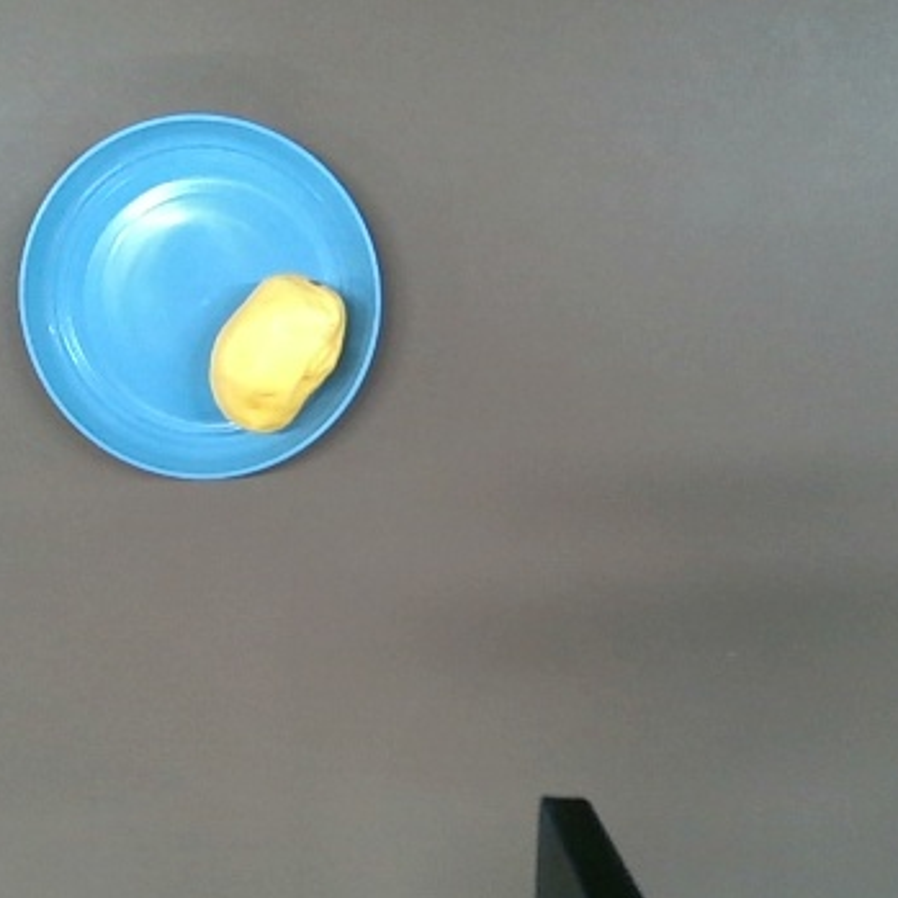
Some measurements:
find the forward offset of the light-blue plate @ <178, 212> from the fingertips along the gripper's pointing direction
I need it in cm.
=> 41.3 centimeters.
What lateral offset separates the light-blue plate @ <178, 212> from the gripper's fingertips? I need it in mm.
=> 64 millimeters left to line up with the light-blue plate @ <178, 212>.
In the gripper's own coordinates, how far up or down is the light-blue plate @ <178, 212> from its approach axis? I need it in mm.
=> In the gripper's own frame, the vertical correction needed to align with the light-blue plate @ <178, 212> is 148 millimeters up.
